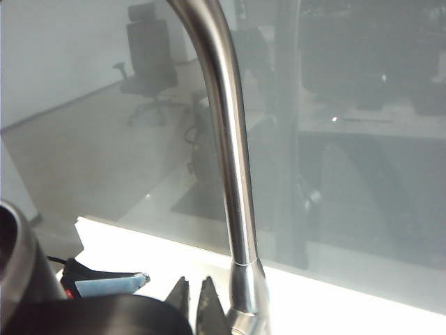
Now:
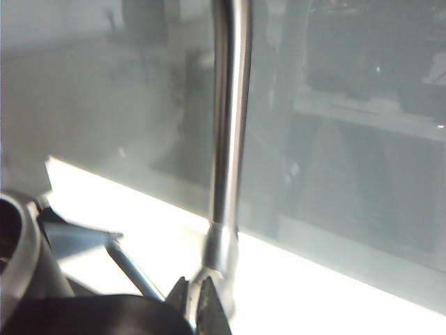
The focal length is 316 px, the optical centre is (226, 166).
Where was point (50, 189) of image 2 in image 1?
[82, 249]
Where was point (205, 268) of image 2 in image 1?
[235, 311]
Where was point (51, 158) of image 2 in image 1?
[79, 218]
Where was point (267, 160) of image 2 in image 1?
[281, 189]
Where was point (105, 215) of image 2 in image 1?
[135, 266]
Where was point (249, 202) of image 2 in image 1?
[271, 233]
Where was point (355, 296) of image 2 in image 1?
[399, 316]
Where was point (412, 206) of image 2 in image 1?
[436, 214]
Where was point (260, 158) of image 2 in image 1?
[274, 188]
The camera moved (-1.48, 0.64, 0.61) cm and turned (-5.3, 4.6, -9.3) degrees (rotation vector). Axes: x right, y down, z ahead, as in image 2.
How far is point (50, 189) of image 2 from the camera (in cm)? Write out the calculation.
Match in image 1: (82, 249)
Lens distortion: small
Corrected for the turn = (82, 249) rotated by (5.3, -4.6, 9.3) degrees = (43, 195)
Shift in x = 43 - 50 = -7 px, too small to triangulate
Depth ~ 51.0 cm
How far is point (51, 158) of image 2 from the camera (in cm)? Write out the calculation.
Match in image 1: (79, 218)
Lens distortion: small
Corrected for the turn = (79, 218) rotated by (5.3, -4.6, 9.3) degrees = (44, 163)
Shift in x = 44 - 51 = -7 px, too small to triangulate
Depth ~ 47.5 cm
